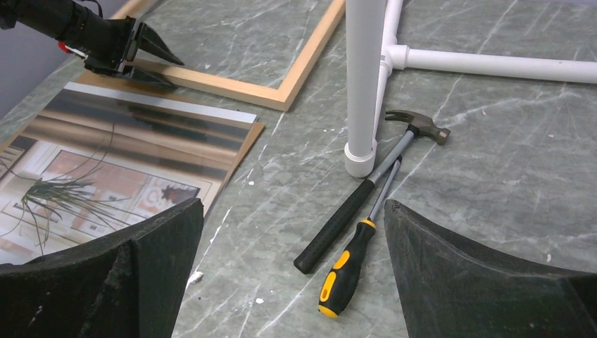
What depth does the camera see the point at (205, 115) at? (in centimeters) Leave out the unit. 46.3
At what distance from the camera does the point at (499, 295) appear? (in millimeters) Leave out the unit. 60
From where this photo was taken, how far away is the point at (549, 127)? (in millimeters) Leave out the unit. 368
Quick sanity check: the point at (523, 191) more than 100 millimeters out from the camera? Yes
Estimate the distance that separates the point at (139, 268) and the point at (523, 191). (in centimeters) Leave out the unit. 38.0
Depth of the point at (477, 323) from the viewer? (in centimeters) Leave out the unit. 6.8
